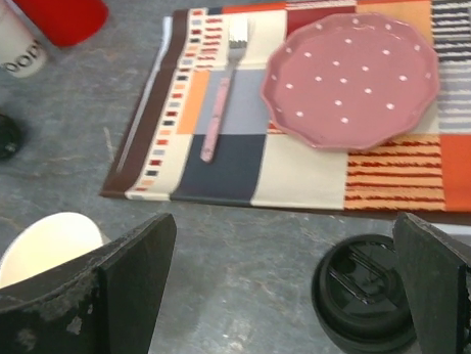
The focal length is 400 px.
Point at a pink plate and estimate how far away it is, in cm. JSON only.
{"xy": [352, 80], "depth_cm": 45.4}
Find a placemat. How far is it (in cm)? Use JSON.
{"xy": [297, 173], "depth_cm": 41.8}
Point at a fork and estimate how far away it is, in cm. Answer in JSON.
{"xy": [222, 85], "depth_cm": 49.2}
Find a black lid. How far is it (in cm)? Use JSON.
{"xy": [361, 279], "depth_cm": 29.4}
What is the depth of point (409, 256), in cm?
13.3
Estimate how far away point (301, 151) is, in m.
0.431
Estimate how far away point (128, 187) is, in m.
0.449
